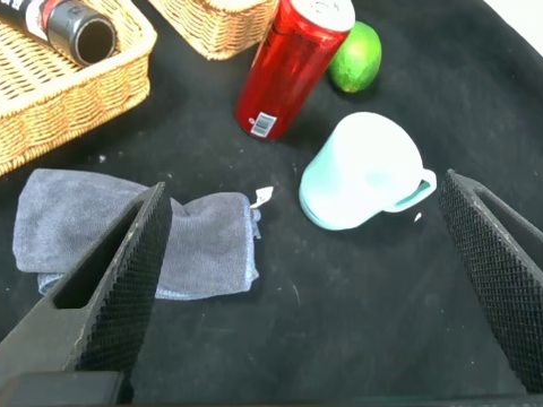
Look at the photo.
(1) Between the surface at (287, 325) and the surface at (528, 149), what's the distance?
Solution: Roughly 0.442 m
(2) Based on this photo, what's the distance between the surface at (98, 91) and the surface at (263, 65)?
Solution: Roughly 0.130 m
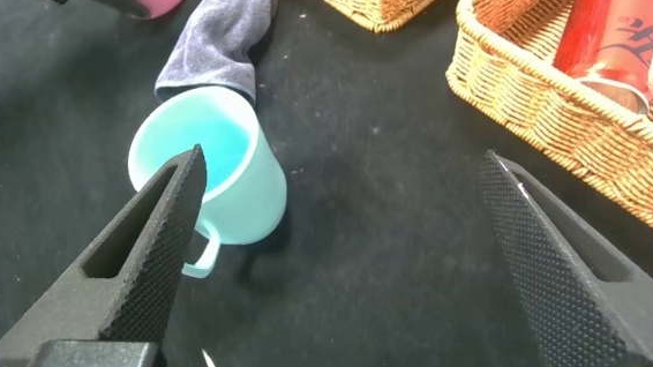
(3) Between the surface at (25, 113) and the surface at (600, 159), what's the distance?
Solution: Roughly 0.520 m
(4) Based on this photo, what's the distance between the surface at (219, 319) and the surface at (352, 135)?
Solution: Roughly 0.171 m
